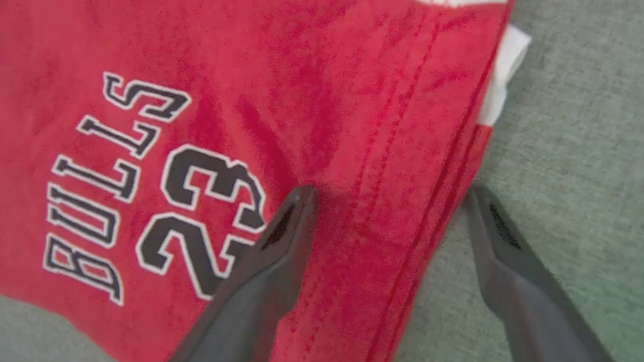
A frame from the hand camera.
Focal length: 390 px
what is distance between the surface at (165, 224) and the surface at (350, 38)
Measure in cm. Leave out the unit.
7.6
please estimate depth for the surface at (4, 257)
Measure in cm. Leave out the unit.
15.9
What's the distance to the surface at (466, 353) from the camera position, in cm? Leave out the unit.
9.9
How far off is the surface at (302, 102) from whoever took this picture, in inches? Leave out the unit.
4.3
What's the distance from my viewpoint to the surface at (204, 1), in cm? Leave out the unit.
11.8
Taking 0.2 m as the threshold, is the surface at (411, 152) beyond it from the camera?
No.
